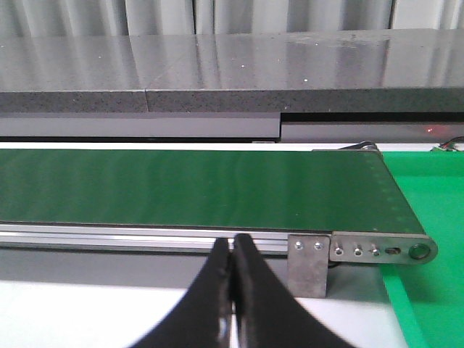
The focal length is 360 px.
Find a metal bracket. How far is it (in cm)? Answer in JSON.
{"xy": [308, 250], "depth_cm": 29.8}
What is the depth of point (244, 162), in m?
0.41
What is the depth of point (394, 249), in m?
0.29
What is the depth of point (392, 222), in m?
0.30
